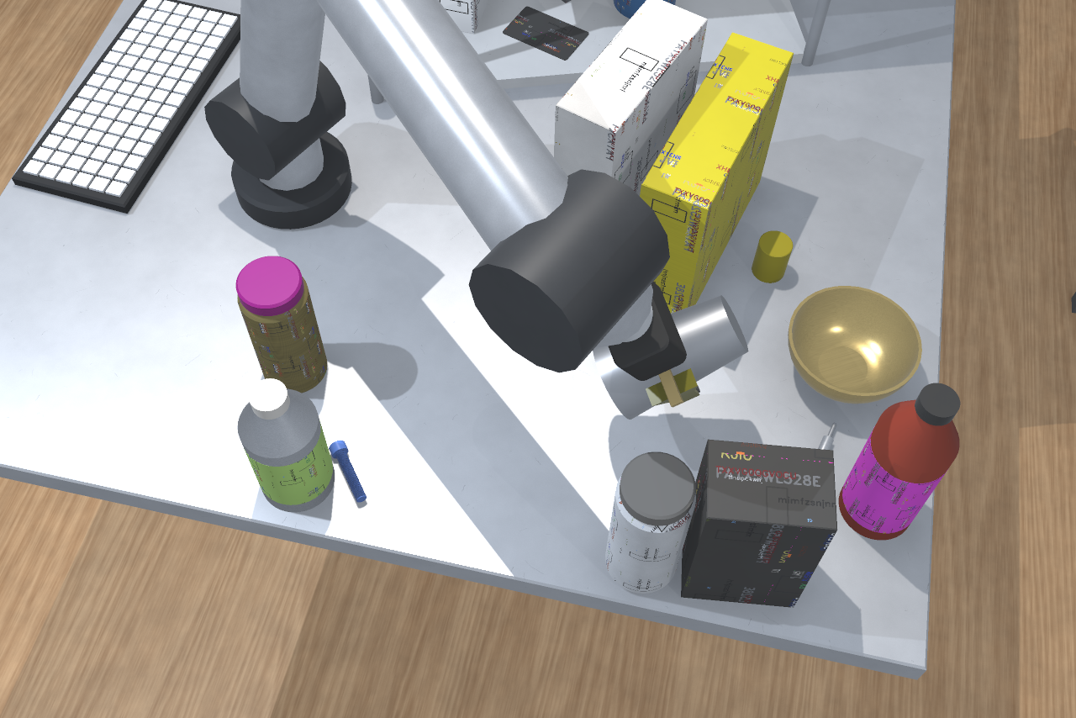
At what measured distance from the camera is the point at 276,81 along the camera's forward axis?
100.9cm

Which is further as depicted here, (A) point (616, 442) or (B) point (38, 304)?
(B) point (38, 304)

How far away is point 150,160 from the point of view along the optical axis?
1.20 meters

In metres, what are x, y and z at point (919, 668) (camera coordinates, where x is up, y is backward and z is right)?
(-0.254, -0.938, 0.312)

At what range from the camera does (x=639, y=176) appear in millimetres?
1060

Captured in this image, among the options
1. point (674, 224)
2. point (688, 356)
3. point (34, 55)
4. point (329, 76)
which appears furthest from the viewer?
point (34, 55)

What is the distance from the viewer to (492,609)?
6.248ft

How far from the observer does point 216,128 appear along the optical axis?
1.10 meters

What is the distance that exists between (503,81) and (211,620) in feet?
3.55

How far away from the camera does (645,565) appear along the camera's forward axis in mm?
910

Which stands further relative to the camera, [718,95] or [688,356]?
[718,95]

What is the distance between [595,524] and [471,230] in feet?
1.14

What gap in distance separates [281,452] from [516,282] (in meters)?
0.31

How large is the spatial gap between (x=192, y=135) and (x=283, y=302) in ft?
1.26

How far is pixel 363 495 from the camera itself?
3.282 ft

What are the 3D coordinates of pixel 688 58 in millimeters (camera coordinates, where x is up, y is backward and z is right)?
(268, -1020, 134)

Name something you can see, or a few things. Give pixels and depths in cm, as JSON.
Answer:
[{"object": "bottle", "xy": [901, 463], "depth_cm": 89.0}, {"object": "keyboard", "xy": [132, 104], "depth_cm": 124.2}]

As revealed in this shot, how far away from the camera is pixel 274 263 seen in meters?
0.97
